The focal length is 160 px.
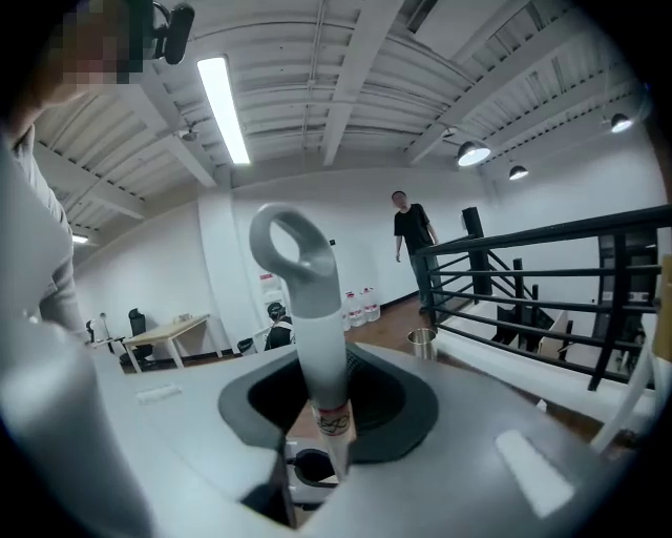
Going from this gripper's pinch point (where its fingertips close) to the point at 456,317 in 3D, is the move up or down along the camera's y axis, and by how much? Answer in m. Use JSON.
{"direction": "down", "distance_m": 0.555}

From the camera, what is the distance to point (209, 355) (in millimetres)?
2101

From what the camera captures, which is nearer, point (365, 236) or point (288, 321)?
point (288, 321)

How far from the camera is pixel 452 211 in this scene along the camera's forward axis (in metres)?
3.188

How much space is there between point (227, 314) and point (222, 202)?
66.87 inches

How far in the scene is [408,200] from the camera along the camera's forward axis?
9.502 ft

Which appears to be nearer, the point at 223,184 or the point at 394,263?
the point at 223,184

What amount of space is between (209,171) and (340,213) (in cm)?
212.5

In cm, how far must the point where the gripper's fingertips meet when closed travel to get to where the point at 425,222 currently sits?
232.1

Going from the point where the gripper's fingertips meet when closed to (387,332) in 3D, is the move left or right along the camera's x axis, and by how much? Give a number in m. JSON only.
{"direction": "right", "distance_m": 0.752}

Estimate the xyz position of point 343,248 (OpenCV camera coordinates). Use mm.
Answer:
(196, -288, 2617)

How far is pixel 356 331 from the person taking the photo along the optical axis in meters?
2.223

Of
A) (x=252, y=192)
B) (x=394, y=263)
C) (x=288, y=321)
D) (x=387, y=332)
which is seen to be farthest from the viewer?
(x=394, y=263)

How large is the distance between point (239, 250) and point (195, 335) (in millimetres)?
1674

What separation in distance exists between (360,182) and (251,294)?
8.748ft

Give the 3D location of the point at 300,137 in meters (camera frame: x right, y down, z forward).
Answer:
(-0.477, -1.970, 2.016)

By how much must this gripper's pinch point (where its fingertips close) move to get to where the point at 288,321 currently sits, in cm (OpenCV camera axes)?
(-45.1, 52.5, 147.2)

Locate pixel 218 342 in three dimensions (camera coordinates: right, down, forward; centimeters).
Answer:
(-187.2, 126.4, 215.3)

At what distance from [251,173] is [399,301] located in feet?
11.462

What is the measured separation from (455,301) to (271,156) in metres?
3.500

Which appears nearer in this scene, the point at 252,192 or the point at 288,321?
the point at 288,321

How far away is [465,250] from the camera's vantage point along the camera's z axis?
3.079 ft

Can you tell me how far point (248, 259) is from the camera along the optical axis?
2285mm

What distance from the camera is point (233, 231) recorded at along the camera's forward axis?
2081 millimetres

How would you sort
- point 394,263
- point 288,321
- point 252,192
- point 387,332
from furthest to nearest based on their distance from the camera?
point 394,263 > point 252,192 > point 387,332 > point 288,321

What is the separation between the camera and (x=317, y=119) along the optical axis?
5.675 feet

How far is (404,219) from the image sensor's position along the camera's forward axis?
2.000 m
